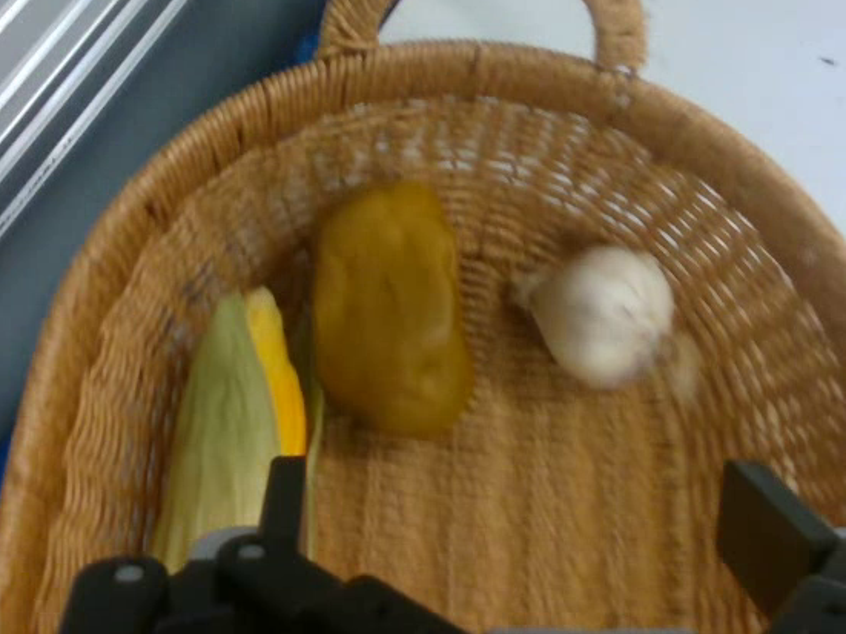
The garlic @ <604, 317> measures 4.7 cm across.
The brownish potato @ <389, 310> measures 5.0 cm across.
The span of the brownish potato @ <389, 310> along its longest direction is 8.8 cm.
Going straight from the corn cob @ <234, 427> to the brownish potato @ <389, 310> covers 6.3 cm.
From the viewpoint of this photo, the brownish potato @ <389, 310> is 30.4 cm away.
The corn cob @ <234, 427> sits 28.7 cm from the camera.
